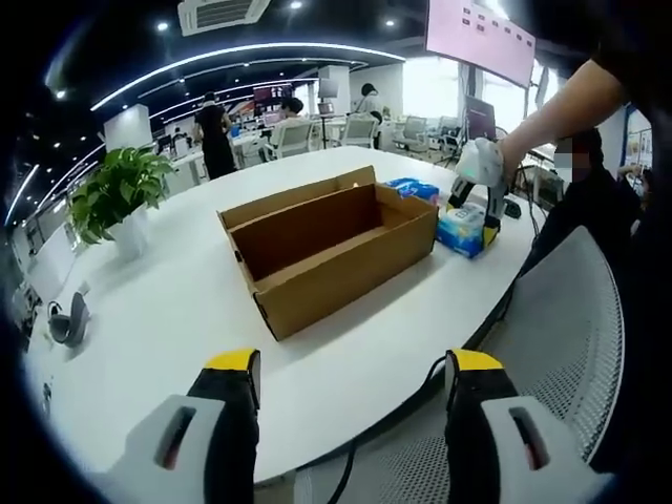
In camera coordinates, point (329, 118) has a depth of 3.391 m.
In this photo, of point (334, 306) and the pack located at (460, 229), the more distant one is the pack located at (460, 229).
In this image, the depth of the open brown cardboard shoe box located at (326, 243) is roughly 0.404 m.
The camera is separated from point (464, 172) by 0.296 m.
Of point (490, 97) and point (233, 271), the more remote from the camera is point (490, 97).
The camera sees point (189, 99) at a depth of 3.685 m.
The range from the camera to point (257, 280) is 0.343 m.
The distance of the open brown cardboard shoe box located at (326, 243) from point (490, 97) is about 4.863 m.
